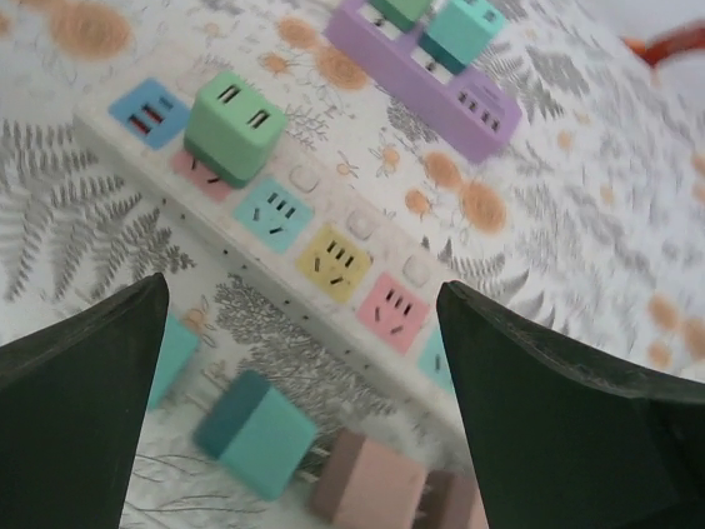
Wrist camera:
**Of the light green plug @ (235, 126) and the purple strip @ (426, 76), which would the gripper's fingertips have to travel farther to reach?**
purple strip

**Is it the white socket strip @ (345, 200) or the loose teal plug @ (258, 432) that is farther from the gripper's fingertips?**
white socket strip

